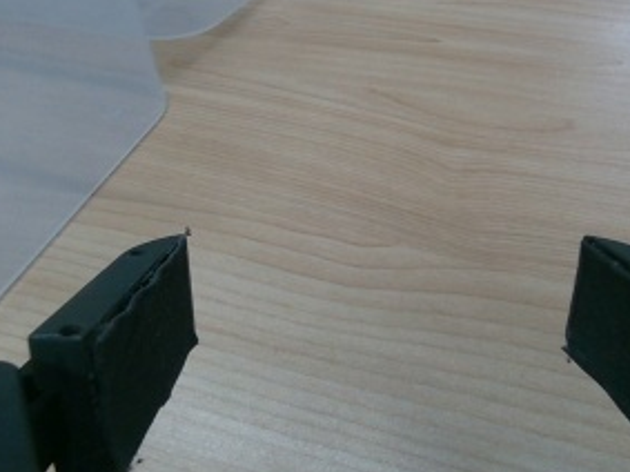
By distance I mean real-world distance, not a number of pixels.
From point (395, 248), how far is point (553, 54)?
0.164m

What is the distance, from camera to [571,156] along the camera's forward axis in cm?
20.5

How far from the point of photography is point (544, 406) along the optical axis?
13.9cm

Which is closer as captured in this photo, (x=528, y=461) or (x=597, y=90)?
(x=528, y=461)

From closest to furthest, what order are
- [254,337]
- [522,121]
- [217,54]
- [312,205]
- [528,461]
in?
[528,461]
[254,337]
[312,205]
[522,121]
[217,54]

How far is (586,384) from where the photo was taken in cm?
14.2

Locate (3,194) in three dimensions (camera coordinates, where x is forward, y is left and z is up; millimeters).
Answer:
(176, 111, 15)

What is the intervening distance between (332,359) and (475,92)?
159 mm

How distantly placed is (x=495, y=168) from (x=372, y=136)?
0.056 metres

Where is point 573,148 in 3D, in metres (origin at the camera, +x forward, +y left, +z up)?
(0.208, -0.115, 0.039)

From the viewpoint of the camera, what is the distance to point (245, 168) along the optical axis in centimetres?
21.3

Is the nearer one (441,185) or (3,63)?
(3,63)

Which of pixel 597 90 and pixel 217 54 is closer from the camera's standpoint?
pixel 597 90

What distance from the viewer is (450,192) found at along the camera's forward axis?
19.6cm

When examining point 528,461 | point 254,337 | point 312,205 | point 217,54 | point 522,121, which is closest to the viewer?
point 528,461

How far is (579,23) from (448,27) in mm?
78

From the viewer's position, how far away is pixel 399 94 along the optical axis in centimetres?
24.2

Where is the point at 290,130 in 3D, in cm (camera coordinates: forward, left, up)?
(22.9, 1.1, 5.0)

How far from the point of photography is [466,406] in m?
0.141

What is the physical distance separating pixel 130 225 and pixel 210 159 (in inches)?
1.83

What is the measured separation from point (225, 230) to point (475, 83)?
14.9 centimetres

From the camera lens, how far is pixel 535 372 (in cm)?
14.6

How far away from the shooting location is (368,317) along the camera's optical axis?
6.39 inches
